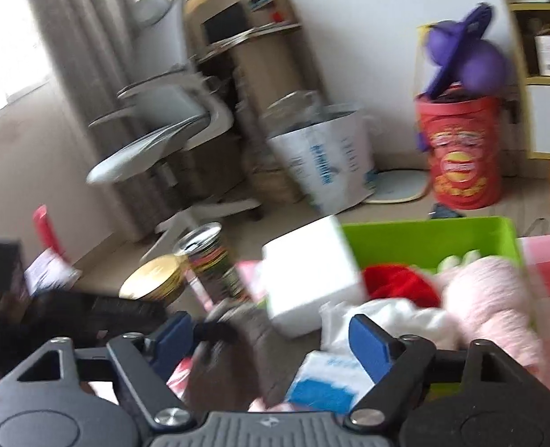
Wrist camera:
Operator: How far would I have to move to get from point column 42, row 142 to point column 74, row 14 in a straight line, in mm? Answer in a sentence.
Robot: It comes to 688 mm.
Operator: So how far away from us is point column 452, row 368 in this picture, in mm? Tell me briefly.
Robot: Looks like 77 mm.
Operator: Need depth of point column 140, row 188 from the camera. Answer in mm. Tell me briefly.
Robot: 1568 mm, roughly.
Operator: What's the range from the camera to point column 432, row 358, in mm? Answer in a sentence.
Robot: Point column 432, row 358 sits about 77 mm away.
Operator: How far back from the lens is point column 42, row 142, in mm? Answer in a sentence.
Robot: I'd say 1366 mm.
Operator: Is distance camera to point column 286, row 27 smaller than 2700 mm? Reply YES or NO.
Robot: YES
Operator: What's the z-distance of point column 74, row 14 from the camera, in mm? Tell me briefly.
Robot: About 1200 mm.
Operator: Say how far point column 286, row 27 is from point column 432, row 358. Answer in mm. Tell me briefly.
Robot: ~1313 mm
